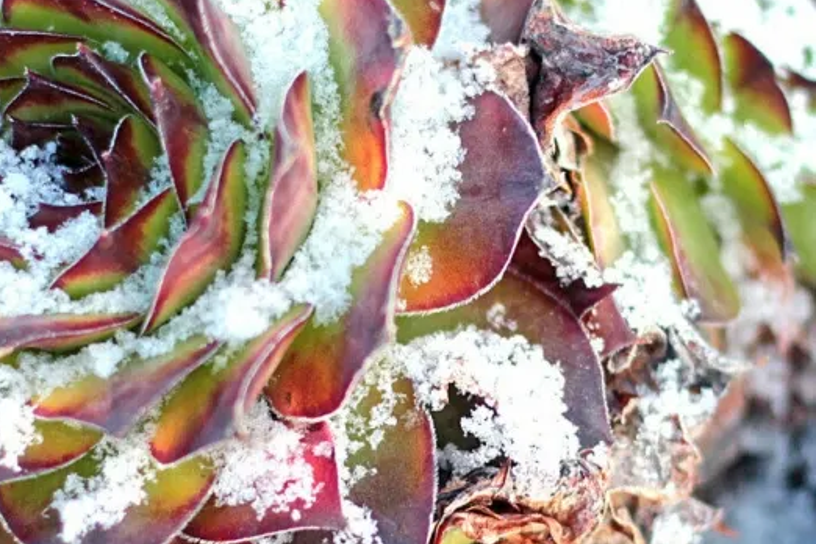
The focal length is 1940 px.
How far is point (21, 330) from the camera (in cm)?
17.7
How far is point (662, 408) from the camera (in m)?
0.212
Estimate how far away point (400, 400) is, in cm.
18.6
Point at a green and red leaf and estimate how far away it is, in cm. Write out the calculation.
Pixel: (479, 210)
Opposite edges: (436, 308), (519, 114)
Span in the image = sqrt((519 - 436)**2 + (308 - 114)**2) = 211 px
True span ~ 2.0 cm
Distance = focal length * true span / span in the image = 1940 * 2.0 / 211 = 18.4 cm
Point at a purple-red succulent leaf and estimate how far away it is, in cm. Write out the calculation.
Pixel: (103, 535)
Opposite edges: (10, 530), (200, 505)
Span in the image = sqrt((200 - 10)**2 + (530 - 505)**2) = 192 px
True span ~ 1.8 cm
Distance = focal length * true span / span in the image = 1940 * 1.8 / 192 = 18.2 cm
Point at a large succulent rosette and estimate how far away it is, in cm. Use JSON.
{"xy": [147, 224], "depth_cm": 17.9}
